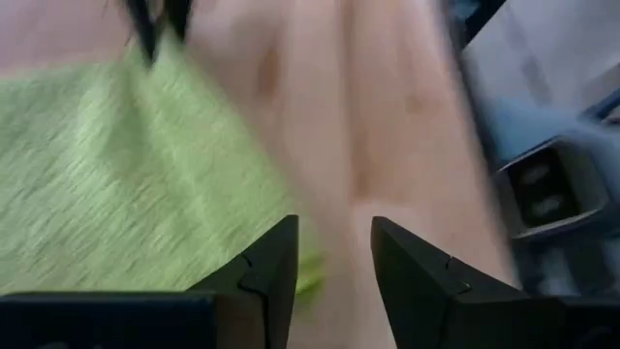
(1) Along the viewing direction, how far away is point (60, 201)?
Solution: 12.2 cm.
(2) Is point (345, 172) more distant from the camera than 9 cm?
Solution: Yes.
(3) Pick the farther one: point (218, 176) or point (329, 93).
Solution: Point (329, 93).
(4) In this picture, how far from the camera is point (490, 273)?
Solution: 16.2 cm.
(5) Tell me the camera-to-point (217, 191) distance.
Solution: 14.1 cm.
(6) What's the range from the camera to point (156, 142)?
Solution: 14.4 cm.
